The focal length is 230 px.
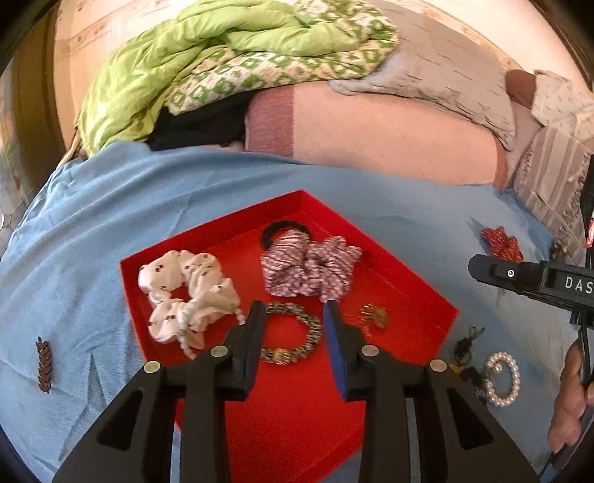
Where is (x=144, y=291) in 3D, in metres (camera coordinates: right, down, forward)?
(-0.129, 0.037, 0.163)

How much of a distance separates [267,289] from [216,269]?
0.053 metres

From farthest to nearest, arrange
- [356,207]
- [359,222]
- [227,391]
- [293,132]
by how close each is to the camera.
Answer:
[293,132], [356,207], [359,222], [227,391]

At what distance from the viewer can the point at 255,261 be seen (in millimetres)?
239

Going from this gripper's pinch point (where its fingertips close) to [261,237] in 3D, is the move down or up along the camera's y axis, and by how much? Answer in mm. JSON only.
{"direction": "up", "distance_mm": 47}

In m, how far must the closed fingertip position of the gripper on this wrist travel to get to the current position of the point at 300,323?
0.068

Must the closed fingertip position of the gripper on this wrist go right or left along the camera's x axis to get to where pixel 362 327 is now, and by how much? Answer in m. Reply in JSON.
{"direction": "right", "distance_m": 0.061}

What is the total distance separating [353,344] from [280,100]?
1.586ft

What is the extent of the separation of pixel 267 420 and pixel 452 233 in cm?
36.9

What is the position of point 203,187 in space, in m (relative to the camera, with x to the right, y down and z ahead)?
(-0.146, -0.096, 0.333)

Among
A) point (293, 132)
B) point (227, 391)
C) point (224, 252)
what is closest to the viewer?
point (227, 391)

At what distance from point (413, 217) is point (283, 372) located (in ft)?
0.997

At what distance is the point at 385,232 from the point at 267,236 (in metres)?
0.162

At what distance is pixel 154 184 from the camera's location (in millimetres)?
319

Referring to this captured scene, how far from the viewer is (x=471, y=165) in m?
0.474

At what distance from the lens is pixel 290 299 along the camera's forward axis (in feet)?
0.688

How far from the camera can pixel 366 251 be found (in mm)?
244

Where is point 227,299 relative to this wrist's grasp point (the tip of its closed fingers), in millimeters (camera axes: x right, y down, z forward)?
(-57, 8, 51)

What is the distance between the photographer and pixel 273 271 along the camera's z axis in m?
0.193

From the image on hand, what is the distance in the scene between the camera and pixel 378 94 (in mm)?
409

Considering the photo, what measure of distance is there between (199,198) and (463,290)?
1.277 ft

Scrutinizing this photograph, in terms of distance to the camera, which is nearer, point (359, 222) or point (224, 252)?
point (224, 252)

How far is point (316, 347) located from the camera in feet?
0.581

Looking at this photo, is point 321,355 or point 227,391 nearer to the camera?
point 227,391

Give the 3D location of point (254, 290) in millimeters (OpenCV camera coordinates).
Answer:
(-39, 40, 214)

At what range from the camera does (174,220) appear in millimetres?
277
